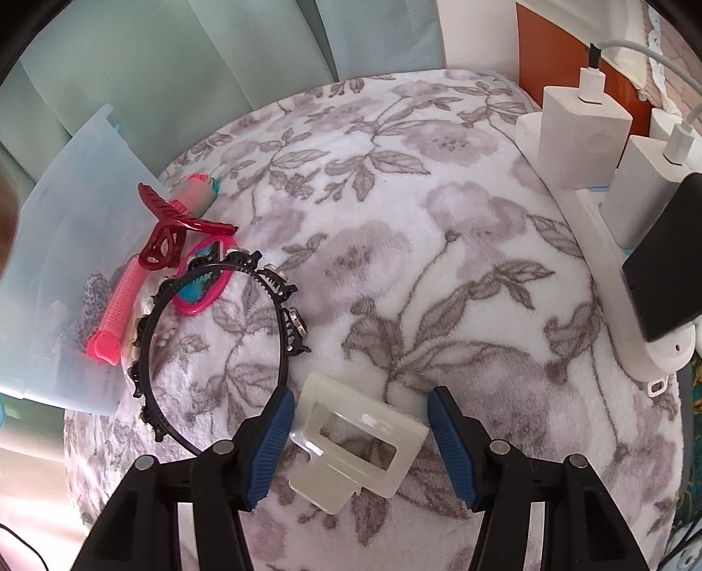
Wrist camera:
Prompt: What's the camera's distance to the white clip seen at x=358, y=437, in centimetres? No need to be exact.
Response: I'd estimate 12 cm.

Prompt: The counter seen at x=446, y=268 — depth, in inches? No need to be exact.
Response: It's about 6 in away.

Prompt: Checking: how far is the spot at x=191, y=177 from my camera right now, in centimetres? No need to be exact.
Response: Roughly 25 cm.

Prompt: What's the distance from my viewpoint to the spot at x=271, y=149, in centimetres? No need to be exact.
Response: Roughly 27 cm from the viewpoint.

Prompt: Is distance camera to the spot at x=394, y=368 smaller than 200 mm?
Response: Yes.

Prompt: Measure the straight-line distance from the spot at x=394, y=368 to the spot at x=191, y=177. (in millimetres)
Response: 275 mm or so.

